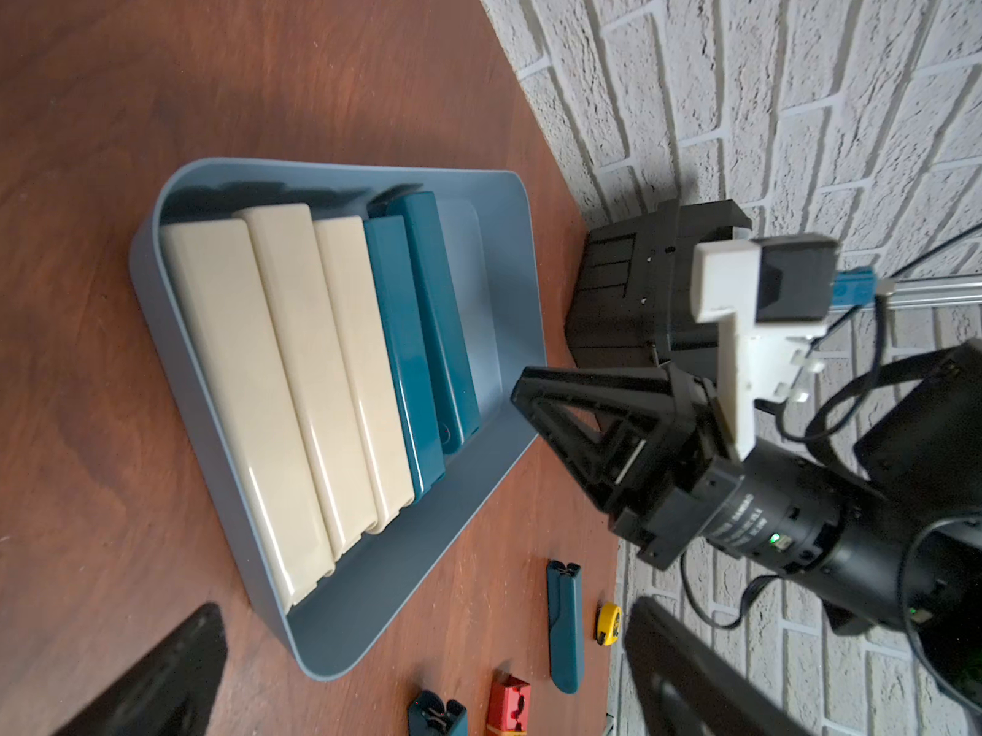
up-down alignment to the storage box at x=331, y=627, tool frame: down: 3.6 inches
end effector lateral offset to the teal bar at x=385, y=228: left: 0.9 inches
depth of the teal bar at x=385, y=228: 7.7 inches
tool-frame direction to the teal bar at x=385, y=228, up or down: up
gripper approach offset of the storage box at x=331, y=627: 2.2 inches
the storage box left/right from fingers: left: 1.8 inches
